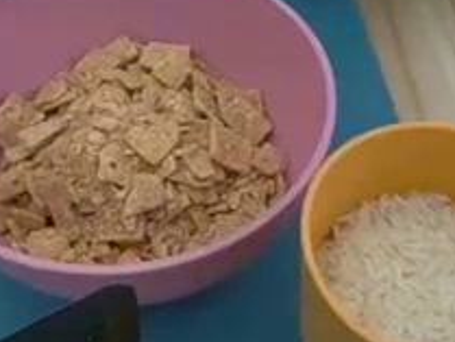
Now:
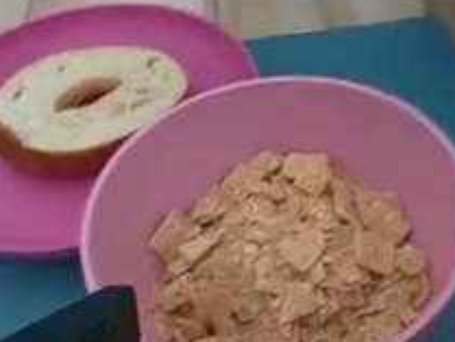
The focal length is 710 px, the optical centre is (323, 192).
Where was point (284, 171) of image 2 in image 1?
[141, 59]
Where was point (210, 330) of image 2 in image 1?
[48, 221]
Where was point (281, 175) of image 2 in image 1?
[139, 64]
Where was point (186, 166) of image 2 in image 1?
[30, 45]
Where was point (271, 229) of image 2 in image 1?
[121, 118]
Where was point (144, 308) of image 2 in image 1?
out of view
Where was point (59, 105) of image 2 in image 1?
out of view
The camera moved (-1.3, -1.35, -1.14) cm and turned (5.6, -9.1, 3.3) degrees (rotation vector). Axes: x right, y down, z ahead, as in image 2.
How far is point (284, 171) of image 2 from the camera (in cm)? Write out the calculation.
Same point in image 1: (141, 59)
Lens distortion: small
With the camera's turn undone = (141, 59) rotated by (-5.6, 9.1, -3.3) degrees = (254, 140)
Parallax in y = 140 - 171 = -31 px
Pixels from centre = 140 - 192 = -52 px
Depth = (focal length * move down - pixels from centre * move ahead) / parallax = (710 * (-1.35) - (-52) * (-1.14)) / (-31) = (-958.5 - 59.28) / (-31) = -1017.78 / (-31) = 32.8 cm
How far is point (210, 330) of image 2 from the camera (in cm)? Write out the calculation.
Same point in image 1: (48, 221)
Lens distortion: small
With the camera's turn undone = (48, 221) rotated by (-5.6, 9.1, -3.3) degrees = (173, 300)
Parallax in x = 173 - 210 = -37 px
Pixels from centre = 173 - 323 = -150 px
Depth = (focal length * move right - pixels from centre * move ahead) / parallax = (710 * (-1.3) - (-150) * (-1.14)) / (-37) = (-923 - 171) / (-37) = -1094 / (-37) = 29.6 cm
